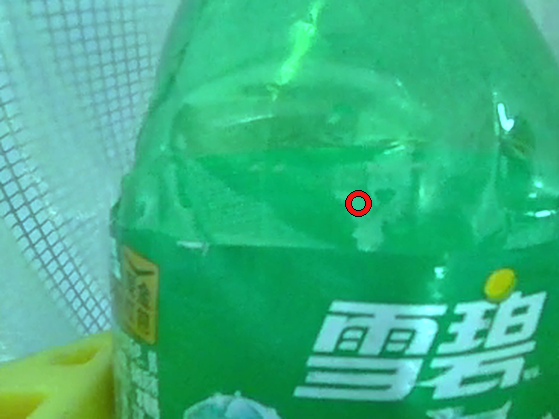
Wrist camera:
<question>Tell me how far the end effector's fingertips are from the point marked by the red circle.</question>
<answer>~4.6 cm</answer>
